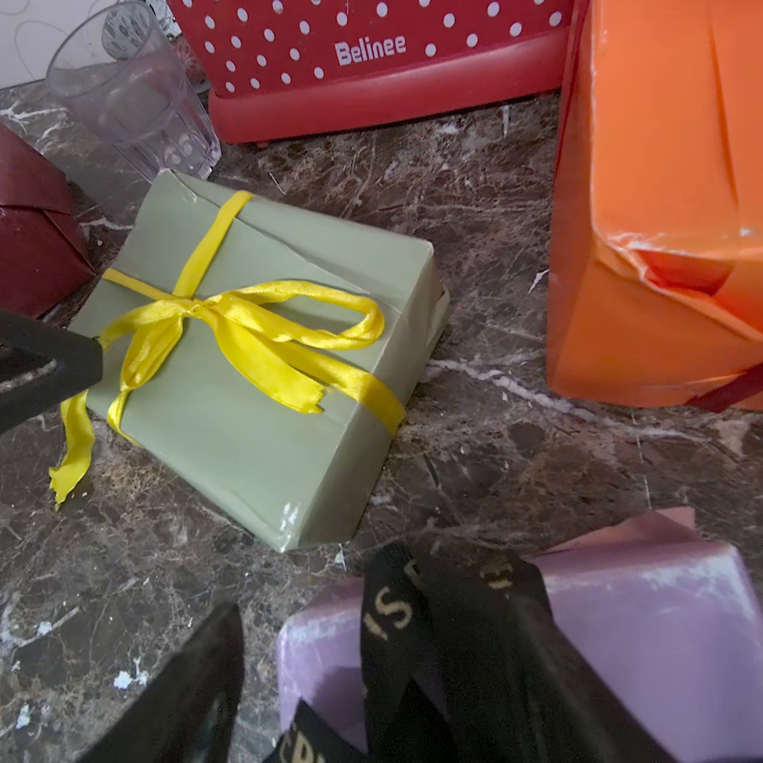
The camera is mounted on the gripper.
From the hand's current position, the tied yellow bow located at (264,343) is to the left.
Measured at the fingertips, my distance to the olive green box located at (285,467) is 0.084 m.
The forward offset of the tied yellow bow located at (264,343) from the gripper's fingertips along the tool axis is 0.106 m.
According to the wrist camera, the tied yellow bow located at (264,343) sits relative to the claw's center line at 0.019 m up.
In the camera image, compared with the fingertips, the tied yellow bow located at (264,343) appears higher.
